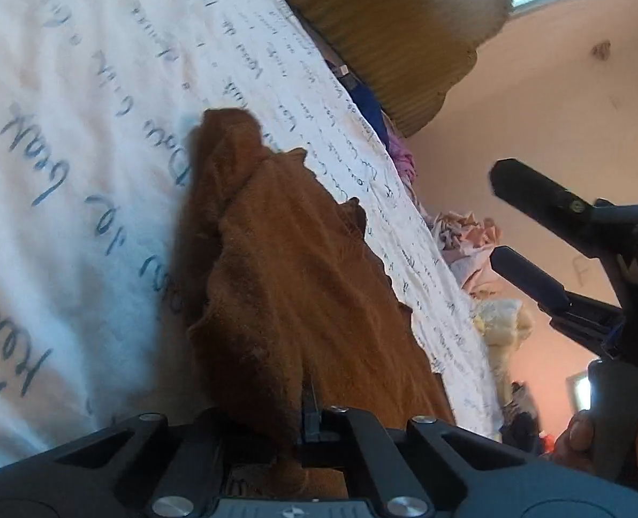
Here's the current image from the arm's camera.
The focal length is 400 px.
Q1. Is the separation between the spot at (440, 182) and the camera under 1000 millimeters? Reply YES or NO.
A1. NO

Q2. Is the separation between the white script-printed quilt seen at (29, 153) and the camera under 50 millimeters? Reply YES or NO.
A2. NO

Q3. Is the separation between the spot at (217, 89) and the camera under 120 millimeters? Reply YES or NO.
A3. NO

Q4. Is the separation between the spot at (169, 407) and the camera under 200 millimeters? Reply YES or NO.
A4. YES

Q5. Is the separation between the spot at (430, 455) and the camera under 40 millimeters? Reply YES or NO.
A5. NO

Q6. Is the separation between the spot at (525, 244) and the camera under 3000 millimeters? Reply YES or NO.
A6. YES

